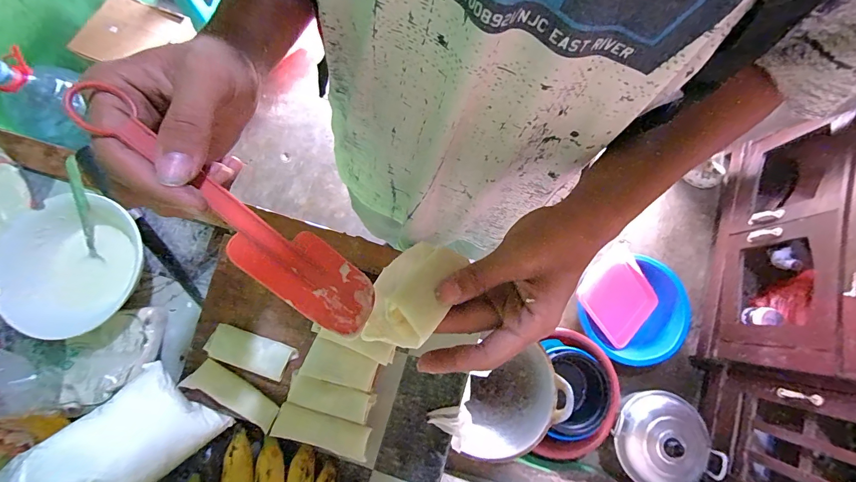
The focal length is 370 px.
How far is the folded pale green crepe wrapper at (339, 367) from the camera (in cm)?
41.2
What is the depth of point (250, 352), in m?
0.403
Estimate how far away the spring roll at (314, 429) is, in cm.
41.1
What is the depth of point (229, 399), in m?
0.405
